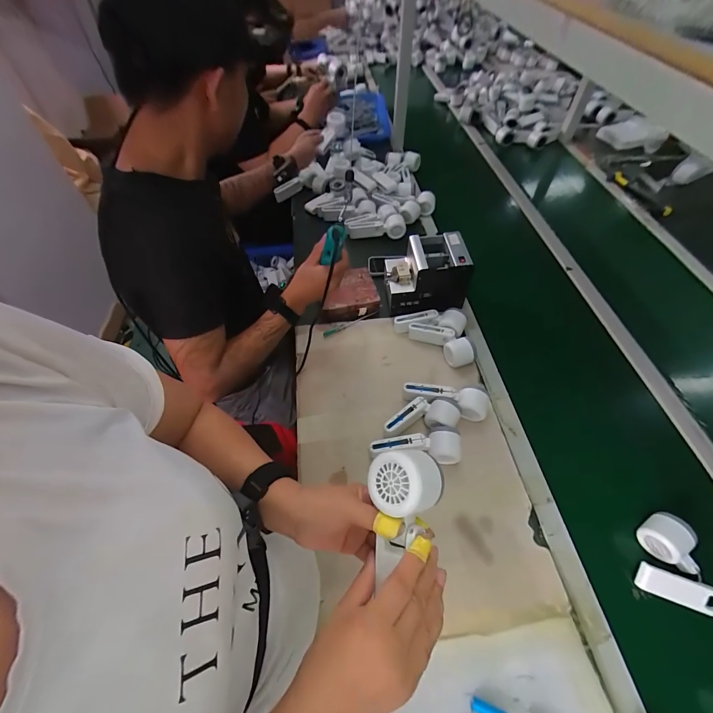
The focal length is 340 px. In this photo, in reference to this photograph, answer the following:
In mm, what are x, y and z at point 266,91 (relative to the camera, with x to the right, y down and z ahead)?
(-344, -1011, 1309)

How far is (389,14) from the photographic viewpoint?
4.693ft

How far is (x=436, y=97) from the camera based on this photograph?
1382 mm

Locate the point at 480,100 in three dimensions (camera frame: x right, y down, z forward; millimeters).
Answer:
(487, -1005, 1346)

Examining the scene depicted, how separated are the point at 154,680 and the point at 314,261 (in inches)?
23.28

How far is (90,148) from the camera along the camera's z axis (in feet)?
5.212

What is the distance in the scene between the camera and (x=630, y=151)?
117.4cm

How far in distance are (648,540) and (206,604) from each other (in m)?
0.651

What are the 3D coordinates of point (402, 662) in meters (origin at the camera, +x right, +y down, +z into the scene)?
(0.033, 0.219, 0.247)

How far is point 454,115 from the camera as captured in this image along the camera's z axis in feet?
4.498

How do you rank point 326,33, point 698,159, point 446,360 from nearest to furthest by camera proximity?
point 446,360 < point 698,159 < point 326,33

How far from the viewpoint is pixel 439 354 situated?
76.2cm

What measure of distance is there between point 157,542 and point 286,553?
22.1 centimetres

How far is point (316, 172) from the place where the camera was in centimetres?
108.3

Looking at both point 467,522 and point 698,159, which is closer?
point 467,522

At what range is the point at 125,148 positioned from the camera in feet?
1.632

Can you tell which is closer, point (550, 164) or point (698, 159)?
point (698, 159)

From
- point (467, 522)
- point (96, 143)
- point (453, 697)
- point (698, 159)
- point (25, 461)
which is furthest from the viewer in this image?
point (96, 143)

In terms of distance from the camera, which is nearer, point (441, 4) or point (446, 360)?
point (446, 360)

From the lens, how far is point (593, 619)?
0.498 metres

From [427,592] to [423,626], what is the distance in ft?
0.076

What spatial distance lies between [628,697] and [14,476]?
2.313ft

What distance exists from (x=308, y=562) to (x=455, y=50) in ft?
6.716
